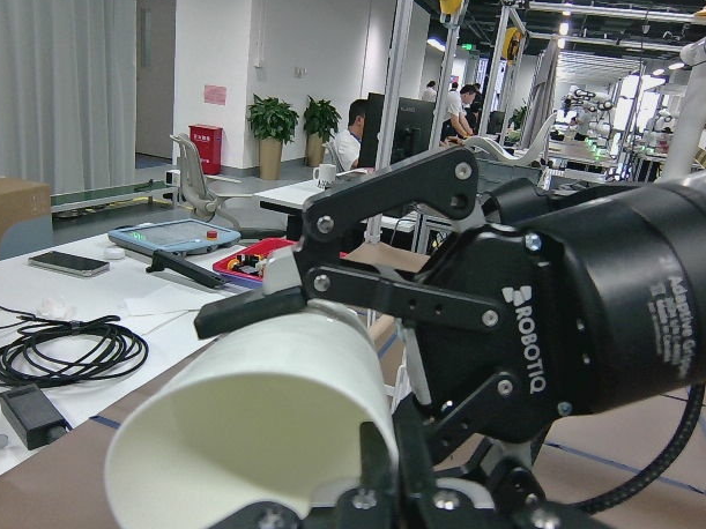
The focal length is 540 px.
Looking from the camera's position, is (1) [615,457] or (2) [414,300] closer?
(2) [414,300]

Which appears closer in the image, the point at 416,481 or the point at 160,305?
the point at 416,481

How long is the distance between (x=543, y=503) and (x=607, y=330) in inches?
2.87

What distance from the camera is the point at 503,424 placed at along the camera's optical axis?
19.0 centimetres

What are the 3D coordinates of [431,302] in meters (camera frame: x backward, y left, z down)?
(-0.174, -0.026, 0.012)

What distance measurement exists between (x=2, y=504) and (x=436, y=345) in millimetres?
495

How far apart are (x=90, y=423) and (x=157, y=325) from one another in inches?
16.67

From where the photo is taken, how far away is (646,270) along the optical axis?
0.543ft

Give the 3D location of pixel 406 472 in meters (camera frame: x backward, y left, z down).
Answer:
(-0.128, -0.013, 0.050)

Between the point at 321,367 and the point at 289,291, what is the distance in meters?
0.041

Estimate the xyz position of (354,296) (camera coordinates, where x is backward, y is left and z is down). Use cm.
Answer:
(-17.4, 0.0, 1.0)

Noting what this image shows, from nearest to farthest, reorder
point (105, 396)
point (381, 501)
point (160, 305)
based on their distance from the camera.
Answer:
point (381, 501) < point (105, 396) < point (160, 305)

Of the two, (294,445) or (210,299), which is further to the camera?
(210,299)

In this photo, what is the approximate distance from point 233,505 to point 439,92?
182.5 centimetres

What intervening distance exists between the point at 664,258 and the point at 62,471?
56.9cm

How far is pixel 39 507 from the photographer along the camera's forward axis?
48.6cm

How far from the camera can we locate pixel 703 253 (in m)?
0.166

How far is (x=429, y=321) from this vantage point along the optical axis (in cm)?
17.5

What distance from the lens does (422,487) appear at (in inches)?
4.73

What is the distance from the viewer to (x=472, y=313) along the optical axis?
0.175 metres

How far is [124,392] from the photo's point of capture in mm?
804

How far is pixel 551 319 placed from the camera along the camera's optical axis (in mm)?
183

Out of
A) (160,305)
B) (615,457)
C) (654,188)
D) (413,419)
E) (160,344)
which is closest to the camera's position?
(413,419)
